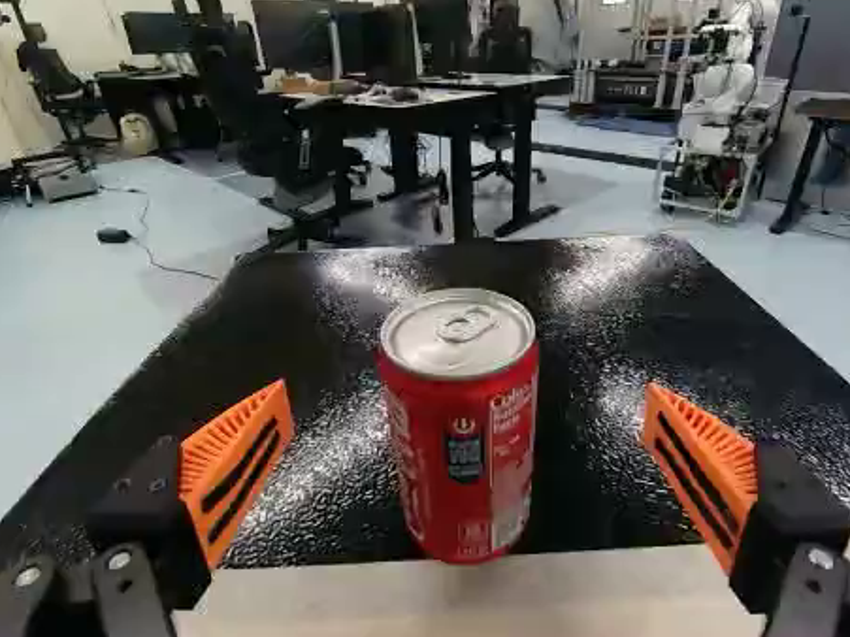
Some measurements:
Input: width of the can @ column 458, row 357 (m)?
Output: 0.051 meters
Input: Can you estimate how long the can @ column 458, row 357 is (m)?
Output: 0.111 meters
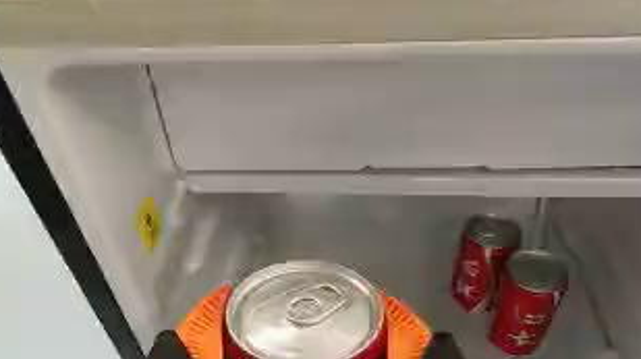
Input: Can you estimate how long the red can @ column 532, row 287 is (m)?
Output: 0.106 meters
